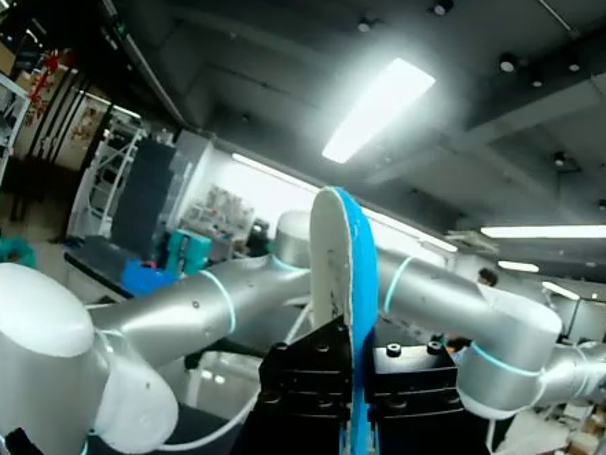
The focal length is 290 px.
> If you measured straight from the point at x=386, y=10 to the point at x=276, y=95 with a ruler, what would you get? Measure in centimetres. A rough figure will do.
213
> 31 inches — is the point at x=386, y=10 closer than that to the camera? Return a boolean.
False
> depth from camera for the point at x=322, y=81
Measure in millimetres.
2980
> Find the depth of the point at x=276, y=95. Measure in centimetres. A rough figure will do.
366
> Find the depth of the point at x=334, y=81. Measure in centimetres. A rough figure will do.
288
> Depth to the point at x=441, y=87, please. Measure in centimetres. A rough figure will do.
229
